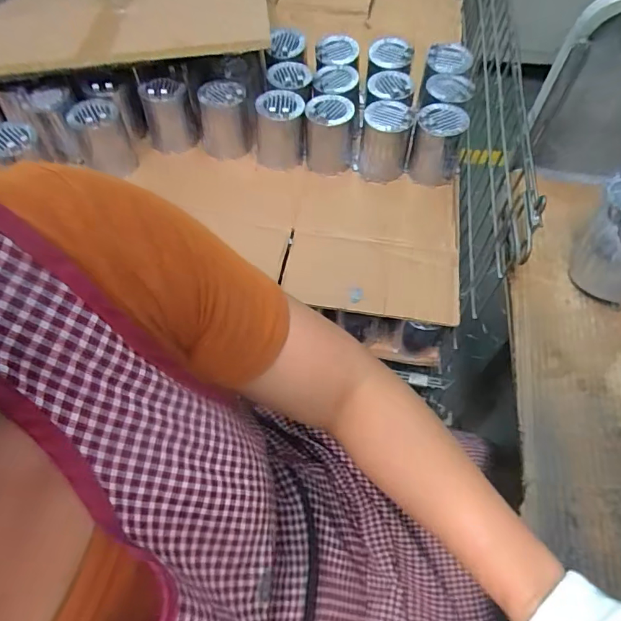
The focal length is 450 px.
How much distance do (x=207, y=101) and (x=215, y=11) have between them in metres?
0.418

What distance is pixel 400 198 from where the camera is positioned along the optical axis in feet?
2.707

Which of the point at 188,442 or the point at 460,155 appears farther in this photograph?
the point at 460,155

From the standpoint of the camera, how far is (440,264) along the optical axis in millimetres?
751

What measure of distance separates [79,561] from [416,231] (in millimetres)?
694

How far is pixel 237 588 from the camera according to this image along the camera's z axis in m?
0.275

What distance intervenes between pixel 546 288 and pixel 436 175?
0.384 meters

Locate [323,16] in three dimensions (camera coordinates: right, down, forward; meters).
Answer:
(0.033, -0.721, 1.106)

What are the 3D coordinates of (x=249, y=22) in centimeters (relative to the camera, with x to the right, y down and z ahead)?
(-13.5, -63.8, 99.9)

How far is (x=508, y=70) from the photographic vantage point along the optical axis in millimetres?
2086

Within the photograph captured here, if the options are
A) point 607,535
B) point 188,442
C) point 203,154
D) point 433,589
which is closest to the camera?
point 188,442

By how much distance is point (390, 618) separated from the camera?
48.7 centimetres

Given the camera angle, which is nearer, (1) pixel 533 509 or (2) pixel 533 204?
(1) pixel 533 509

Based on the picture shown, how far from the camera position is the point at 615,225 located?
0.473 m

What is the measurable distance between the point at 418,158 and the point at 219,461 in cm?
70.6

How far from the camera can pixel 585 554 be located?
39.6 centimetres

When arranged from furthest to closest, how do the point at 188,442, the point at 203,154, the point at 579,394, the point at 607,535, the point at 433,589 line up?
1. the point at 203,154
2. the point at 433,589
3. the point at 579,394
4. the point at 607,535
5. the point at 188,442

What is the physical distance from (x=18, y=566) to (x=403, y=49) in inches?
37.54

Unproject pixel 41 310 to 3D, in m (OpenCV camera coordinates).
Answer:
(-0.121, 0.000, 0.202)

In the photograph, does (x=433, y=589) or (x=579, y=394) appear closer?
(x=579, y=394)

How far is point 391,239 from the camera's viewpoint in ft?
2.565

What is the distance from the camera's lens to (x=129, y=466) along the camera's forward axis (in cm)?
23.1

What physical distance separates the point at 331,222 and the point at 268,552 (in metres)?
0.598
